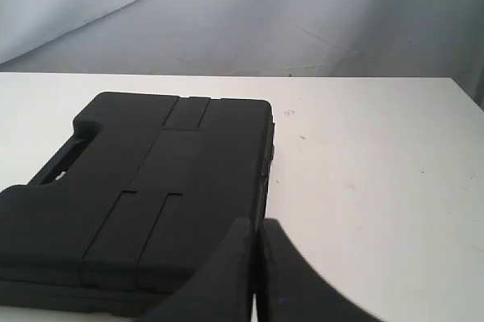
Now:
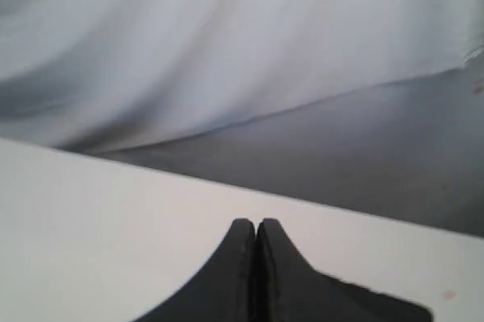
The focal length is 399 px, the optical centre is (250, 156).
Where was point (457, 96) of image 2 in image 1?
out of view
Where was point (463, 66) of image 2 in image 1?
out of view
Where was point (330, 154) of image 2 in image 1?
[178, 60]
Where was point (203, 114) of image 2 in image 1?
[25, 30]
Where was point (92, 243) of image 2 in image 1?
out of view
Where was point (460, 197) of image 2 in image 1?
hidden
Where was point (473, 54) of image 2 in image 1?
out of view
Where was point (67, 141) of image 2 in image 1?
out of view
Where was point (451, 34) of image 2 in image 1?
out of view
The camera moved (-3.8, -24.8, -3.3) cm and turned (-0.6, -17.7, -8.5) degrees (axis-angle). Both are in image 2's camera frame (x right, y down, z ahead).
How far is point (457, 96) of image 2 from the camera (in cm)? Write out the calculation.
In image 1: out of view, so can't triangulate
Estimated depth ≈ 86.3 cm
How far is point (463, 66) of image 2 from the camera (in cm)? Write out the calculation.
In image 1: out of view, so can't triangulate
Estimated depth ≈ 82.8 cm
